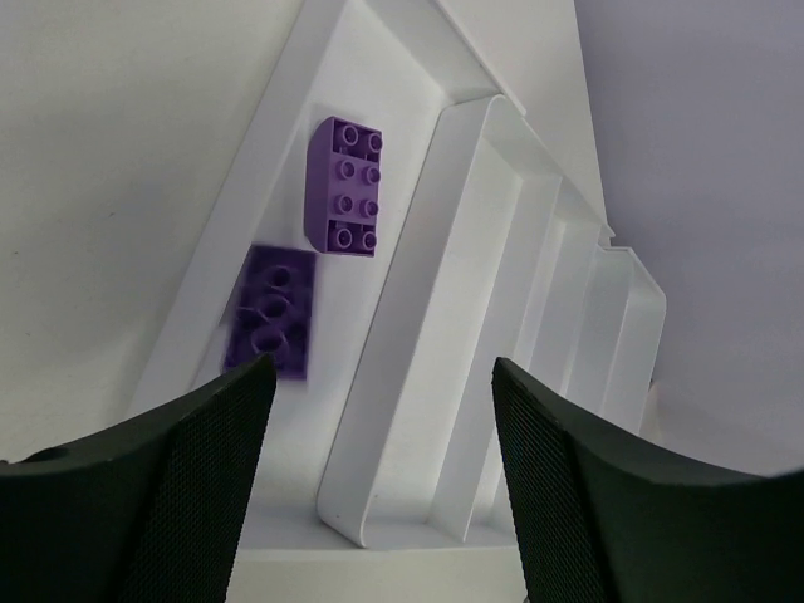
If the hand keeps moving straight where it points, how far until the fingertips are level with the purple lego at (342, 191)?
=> 10.8 centimetres
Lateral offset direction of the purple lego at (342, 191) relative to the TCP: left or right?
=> left
